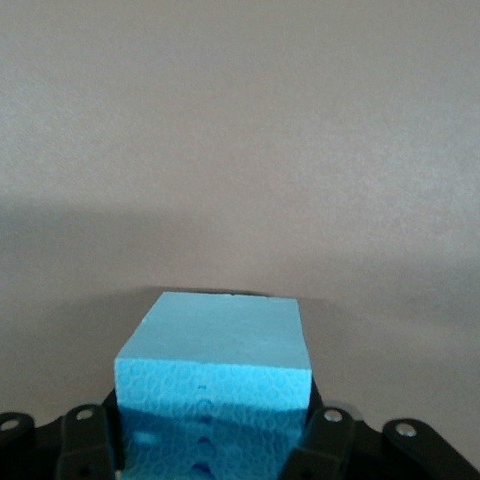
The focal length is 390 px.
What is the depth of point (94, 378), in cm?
19.4
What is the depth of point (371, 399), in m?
0.200
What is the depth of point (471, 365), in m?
0.200
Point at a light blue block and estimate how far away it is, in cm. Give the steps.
Pixel: (214, 367)
Edges: (116, 386), (310, 386)
Size in pixels = 310 - 116 = 194 px
True size ≈ 5.8 cm
Depth = focal length · true size / size in pixels = 390 · 5.8 / 194 = 11.7 cm
